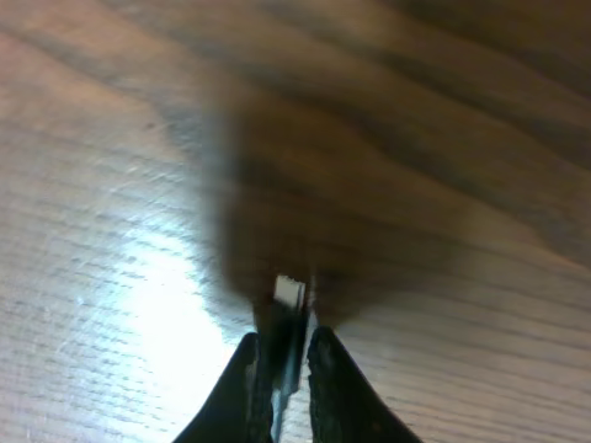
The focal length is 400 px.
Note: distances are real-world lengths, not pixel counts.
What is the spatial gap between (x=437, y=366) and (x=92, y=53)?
0.371ft

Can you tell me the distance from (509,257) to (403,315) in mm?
29

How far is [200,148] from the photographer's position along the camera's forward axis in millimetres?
90

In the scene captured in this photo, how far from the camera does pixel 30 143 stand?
0.088m

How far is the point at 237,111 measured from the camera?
0.088 meters

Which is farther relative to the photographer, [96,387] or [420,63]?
[96,387]

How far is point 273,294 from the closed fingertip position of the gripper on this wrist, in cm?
1.7

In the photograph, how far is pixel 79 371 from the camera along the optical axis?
0.347ft

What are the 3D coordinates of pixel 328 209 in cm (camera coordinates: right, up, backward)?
(0.8, 0.3, -9.6)

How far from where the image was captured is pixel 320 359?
0.083 m

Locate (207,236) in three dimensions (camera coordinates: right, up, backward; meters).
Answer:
(-0.021, -0.004, -0.096)

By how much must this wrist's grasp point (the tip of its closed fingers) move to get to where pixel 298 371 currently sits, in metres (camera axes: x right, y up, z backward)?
(0.005, -0.005, -0.010)

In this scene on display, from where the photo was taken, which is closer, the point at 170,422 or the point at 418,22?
the point at 418,22

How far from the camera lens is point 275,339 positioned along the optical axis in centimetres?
10.4

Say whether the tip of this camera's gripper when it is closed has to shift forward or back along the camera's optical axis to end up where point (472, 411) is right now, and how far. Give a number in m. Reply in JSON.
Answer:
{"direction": "forward", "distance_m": 0.018}

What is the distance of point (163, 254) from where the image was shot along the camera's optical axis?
9.7 centimetres

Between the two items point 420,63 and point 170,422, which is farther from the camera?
point 170,422

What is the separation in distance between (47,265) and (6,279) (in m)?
0.012

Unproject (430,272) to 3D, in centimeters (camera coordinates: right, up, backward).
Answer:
(3.3, -1.3, -10.0)

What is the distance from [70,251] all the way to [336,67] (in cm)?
7.7

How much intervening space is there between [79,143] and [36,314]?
47mm

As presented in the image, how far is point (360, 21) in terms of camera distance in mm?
84

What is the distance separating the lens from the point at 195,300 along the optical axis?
0.101 meters

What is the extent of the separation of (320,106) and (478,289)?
0.060 meters

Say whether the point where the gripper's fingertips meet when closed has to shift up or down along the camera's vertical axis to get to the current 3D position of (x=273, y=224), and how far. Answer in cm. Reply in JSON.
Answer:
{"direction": "up", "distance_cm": 3.4}
